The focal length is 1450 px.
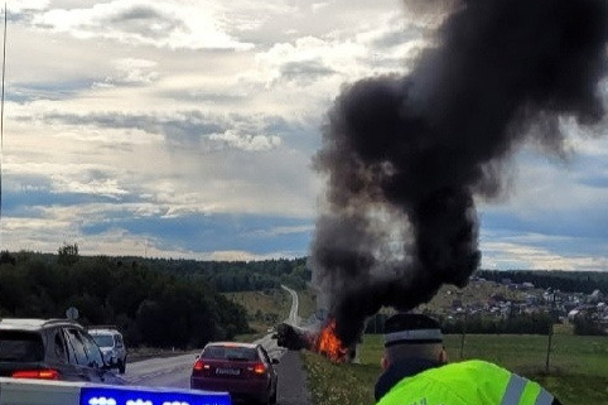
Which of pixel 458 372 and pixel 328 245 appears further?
pixel 328 245

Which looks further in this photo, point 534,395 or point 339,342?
point 339,342

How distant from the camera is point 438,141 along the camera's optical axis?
177 ft

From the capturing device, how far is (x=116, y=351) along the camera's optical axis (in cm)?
4116

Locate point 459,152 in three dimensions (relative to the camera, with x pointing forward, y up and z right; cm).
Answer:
(5405, 187, 575)

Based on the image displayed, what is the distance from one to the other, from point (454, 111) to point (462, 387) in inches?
1926

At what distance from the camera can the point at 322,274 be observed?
198 ft

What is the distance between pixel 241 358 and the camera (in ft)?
106

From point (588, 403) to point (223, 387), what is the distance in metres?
17.1

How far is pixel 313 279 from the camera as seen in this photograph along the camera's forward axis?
6147cm

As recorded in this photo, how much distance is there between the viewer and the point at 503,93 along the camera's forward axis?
5306 centimetres

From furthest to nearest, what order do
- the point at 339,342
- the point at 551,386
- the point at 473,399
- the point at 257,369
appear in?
the point at 339,342 > the point at 551,386 > the point at 257,369 > the point at 473,399

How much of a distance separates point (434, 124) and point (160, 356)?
2690cm

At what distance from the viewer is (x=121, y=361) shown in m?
38.2

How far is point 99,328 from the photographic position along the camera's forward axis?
4420cm

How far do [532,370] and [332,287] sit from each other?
8818 mm

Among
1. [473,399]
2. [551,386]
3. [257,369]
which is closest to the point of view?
[473,399]

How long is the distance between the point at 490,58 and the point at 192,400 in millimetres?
48777

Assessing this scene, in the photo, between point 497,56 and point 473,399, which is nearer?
point 473,399

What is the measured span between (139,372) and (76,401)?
44.9 m

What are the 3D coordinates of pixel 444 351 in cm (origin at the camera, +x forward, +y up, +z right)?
(447, -46, 43)

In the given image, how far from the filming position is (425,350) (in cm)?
439

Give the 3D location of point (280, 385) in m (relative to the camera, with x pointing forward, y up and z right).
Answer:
(46.11, -5.81, -0.74)
